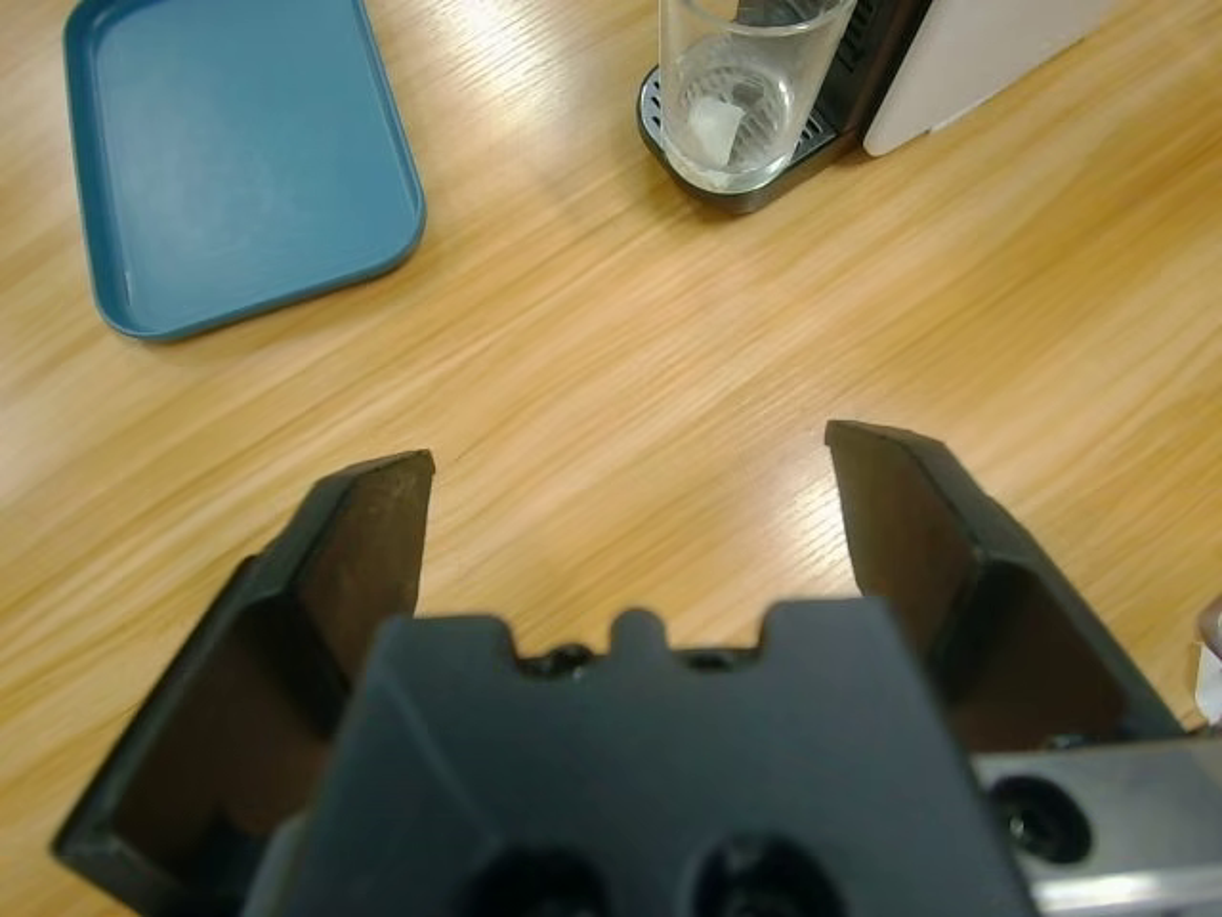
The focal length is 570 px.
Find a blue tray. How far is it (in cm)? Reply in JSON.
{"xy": [239, 155], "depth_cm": 29.8}
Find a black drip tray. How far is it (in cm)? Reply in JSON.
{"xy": [669, 161], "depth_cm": 27.2}
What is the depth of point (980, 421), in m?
0.27
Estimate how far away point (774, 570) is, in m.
0.26
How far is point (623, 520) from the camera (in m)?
0.27
